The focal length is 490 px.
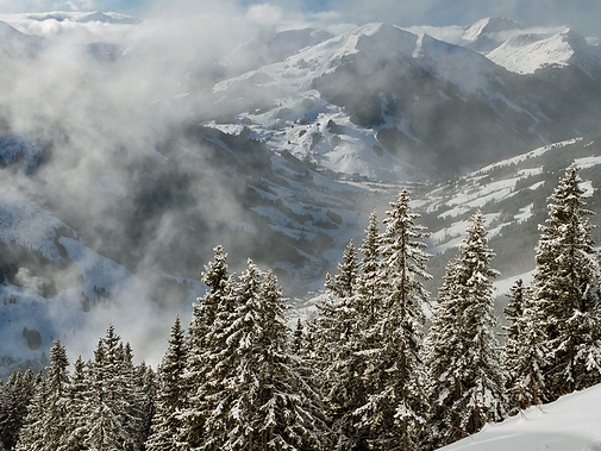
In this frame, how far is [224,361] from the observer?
1981 cm

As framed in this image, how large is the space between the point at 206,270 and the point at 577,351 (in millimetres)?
16969

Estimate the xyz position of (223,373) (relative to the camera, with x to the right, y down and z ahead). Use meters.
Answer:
(-3.30, 6.28, 20.35)

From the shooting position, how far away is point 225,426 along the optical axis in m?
20.2

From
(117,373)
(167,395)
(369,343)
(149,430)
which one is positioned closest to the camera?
(369,343)

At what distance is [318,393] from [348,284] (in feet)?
19.6

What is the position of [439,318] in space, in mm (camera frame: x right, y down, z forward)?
(6342, 4292, 22704)

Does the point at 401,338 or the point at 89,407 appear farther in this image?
the point at 89,407

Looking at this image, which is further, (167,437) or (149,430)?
(149,430)

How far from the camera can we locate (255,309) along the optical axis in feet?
64.8

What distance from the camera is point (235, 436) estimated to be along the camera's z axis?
2009cm

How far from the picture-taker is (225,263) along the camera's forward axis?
22568mm

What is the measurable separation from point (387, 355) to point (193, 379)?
32.2 feet

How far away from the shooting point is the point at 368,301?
22.1 metres

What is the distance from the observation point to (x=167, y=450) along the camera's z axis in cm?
2777

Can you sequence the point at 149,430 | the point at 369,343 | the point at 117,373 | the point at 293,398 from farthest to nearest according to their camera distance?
the point at 149,430
the point at 117,373
the point at 369,343
the point at 293,398

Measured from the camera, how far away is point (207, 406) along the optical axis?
71.2 feet

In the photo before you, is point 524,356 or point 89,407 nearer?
point 524,356

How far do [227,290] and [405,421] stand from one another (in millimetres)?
9176

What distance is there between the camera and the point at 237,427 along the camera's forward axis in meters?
19.7

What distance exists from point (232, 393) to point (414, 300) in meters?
8.55

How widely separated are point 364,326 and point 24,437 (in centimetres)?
4343

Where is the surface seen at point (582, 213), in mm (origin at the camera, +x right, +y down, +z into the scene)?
(12572, -493, 22678)
